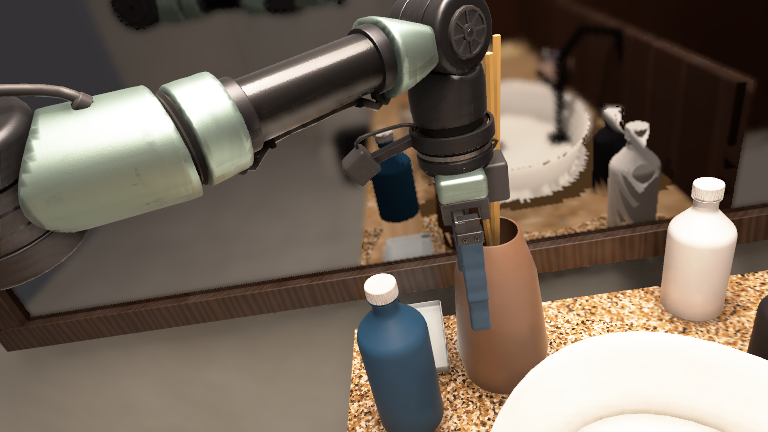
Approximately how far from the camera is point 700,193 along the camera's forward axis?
0.61m

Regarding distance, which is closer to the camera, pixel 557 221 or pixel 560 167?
pixel 560 167

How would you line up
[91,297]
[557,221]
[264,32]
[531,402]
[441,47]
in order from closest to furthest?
[441,47] → [531,402] → [264,32] → [557,221] → [91,297]

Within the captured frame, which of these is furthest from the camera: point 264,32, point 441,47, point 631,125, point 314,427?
point 314,427

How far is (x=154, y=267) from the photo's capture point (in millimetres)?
816

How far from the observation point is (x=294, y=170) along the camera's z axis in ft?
2.38

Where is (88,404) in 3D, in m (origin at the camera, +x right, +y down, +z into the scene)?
(-0.631, 0.403, 1.060)

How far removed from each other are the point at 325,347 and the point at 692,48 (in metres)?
0.77

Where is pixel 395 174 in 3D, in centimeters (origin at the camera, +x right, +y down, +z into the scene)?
(1.7, -6.1, 72.8)

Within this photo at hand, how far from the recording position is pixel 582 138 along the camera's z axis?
0.70m

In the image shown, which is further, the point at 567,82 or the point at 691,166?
the point at 691,166

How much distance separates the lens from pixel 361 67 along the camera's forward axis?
1.039ft

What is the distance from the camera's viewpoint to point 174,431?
110.4 cm

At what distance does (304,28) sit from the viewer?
2.050ft

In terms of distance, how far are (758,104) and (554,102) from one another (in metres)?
0.28

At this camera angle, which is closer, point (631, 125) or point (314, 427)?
point (631, 125)

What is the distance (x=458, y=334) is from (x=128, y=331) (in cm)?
58.8

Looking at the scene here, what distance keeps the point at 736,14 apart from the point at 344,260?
62.5 centimetres

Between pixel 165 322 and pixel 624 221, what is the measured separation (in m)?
0.78

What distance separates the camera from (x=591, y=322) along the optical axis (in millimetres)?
725

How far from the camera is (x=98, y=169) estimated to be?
24.3 cm

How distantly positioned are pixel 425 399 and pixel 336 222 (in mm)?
303

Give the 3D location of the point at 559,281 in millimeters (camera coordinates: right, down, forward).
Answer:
(313, 117, 885)
